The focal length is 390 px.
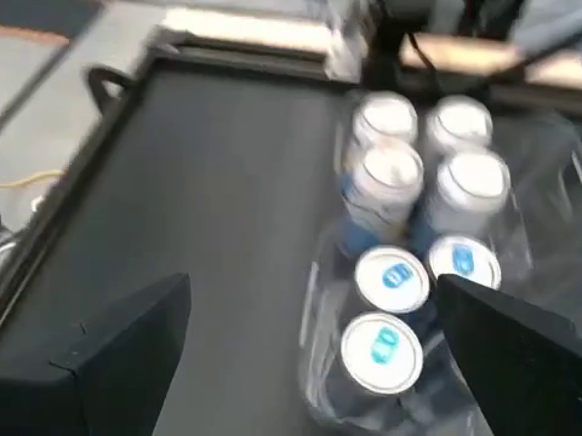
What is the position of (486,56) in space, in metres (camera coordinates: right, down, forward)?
(0.324, -0.268, 0.654)

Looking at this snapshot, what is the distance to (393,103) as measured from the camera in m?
0.404

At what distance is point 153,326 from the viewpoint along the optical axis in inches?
3.17

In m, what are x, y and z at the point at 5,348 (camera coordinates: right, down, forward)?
(-0.283, 0.129, 0.381)

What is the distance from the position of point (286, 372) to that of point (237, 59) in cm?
49.3

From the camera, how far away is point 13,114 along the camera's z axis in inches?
72.72

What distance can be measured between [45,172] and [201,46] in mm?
1327

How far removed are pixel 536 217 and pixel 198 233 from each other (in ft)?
1.352

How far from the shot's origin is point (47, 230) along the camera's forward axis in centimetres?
45.0

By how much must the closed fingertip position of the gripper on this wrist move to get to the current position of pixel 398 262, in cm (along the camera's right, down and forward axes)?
(6.9, 1.2, 17.6)

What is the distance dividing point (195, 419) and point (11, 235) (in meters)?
1.449

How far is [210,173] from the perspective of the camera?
1.695ft

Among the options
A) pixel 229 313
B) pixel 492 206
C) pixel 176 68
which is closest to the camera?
pixel 492 206

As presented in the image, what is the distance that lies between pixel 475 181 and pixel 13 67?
98.00 inches

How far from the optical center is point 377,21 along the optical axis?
0.525 metres

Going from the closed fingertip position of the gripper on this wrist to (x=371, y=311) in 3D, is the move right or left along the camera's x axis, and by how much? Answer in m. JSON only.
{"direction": "right", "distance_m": 0.047}

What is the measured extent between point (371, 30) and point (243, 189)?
28.3 centimetres

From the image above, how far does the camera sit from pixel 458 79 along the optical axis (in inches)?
24.31

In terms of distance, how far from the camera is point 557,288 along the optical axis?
42.9 cm

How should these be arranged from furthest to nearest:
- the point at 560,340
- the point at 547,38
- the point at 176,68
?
the point at 176,68 > the point at 547,38 > the point at 560,340

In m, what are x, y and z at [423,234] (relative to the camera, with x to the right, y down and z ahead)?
(0.138, 0.017, 0.411)

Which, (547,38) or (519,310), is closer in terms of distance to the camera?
(519,310)

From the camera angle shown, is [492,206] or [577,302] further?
[577,302]

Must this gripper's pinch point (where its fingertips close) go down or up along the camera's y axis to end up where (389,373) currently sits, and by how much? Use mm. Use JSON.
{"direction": "down", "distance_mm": 76}

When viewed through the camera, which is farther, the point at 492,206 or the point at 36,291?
the point at 36,291

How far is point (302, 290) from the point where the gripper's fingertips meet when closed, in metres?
0.321

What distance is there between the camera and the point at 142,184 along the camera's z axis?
0.503 meters
